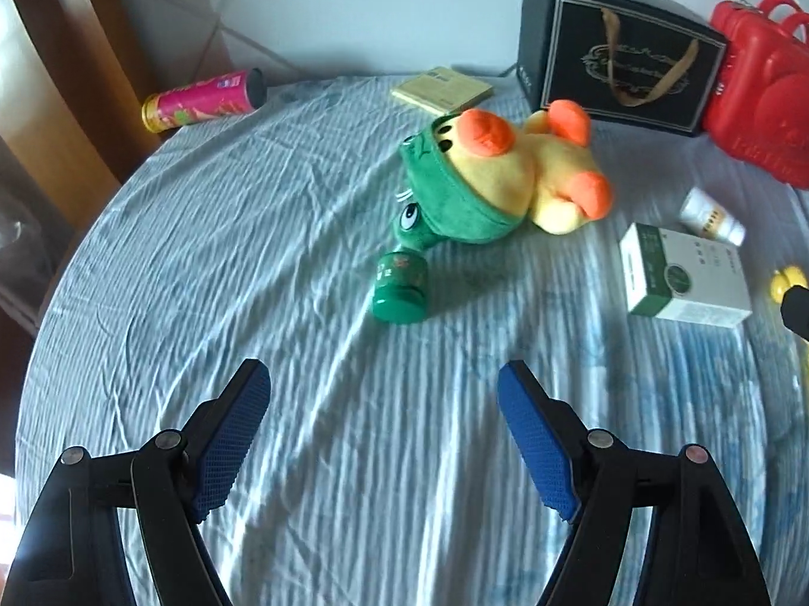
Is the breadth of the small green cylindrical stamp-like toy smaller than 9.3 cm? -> yes
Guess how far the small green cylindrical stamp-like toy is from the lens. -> 25.2 cm
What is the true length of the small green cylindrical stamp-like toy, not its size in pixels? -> 5.3 cm
